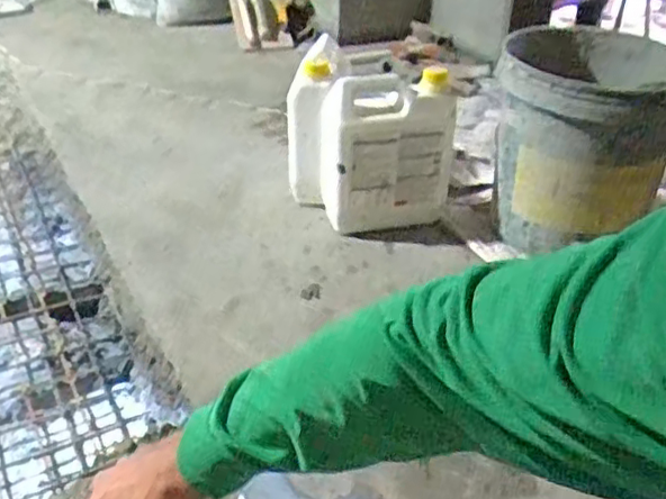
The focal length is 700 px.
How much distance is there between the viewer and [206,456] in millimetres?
498

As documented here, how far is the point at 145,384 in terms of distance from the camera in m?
0.946

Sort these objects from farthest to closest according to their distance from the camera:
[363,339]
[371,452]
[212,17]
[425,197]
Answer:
[212,17] > [425,197] > [371,452] > [363,339]

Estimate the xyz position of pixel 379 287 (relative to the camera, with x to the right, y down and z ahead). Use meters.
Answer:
(0.069, 0.055, 1.031)

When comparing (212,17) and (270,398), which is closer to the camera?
(270,398)

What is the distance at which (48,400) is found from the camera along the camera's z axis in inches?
36.57

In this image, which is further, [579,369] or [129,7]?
[129,7]

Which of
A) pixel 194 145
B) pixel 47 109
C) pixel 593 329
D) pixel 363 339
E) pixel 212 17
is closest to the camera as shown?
pixel 593 329

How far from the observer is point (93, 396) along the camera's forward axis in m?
0.935

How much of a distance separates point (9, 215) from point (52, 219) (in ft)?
0.236

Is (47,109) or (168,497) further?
(47,109)

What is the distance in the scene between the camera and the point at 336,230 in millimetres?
1208

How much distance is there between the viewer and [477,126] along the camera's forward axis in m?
1.563

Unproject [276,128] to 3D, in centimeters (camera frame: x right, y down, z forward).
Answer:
(-12.6, -27.0, 157.6)

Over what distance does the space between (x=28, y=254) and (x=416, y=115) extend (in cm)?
69.1

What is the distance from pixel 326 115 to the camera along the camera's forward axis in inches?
44.98

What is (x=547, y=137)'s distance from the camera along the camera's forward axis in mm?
1009

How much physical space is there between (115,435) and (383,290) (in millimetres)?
411

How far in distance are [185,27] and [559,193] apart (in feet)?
5.040

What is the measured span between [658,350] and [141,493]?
0.417 m

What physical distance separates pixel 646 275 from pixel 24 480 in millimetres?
781

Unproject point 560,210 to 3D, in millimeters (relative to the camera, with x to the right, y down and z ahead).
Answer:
(345, -59, 1047)

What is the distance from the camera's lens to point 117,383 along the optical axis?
961mm
